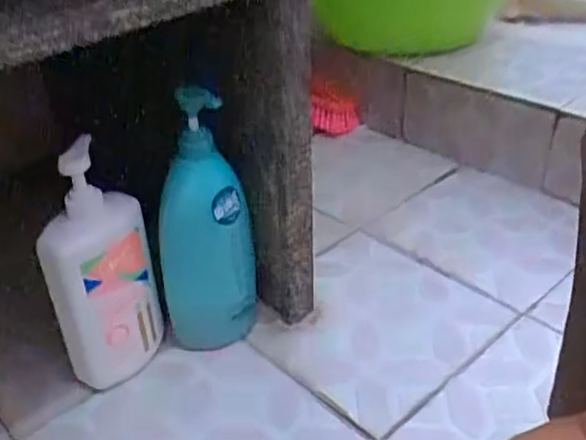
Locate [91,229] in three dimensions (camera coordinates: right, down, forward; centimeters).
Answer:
(-18.5, 0.9, 59.7)

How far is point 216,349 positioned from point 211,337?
14 millimetres

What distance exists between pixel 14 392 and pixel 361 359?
35.2 centimetres

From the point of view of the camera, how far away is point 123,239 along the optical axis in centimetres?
61.6

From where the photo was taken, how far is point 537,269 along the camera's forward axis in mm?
788

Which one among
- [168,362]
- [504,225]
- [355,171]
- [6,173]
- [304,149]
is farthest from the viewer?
[355,171]

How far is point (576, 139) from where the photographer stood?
881 mm

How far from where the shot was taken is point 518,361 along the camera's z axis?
2.213ft

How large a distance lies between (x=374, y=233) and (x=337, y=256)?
6.9 cm

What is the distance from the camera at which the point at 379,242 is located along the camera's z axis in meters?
0.830

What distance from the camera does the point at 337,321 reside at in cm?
73.7

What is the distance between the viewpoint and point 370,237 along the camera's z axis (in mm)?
833

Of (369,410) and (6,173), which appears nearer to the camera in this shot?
(6,173)

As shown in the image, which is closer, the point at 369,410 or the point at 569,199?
the point at 369,410

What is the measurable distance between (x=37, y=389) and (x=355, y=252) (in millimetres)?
394

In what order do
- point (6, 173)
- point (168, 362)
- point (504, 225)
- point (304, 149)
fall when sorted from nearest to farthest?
point (6, 173), point (304, 149), point (168, 362), point (504, 225)

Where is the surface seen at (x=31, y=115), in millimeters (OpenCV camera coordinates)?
(-206, -82, 511)

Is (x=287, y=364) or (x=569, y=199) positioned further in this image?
(x=569, y=199)

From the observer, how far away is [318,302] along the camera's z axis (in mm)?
757

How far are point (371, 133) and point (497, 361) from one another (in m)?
0.387

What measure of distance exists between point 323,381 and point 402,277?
0.180 metres

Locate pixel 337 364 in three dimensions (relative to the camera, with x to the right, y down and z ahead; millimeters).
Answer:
(47, 152, 697)

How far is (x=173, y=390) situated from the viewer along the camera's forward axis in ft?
2.150
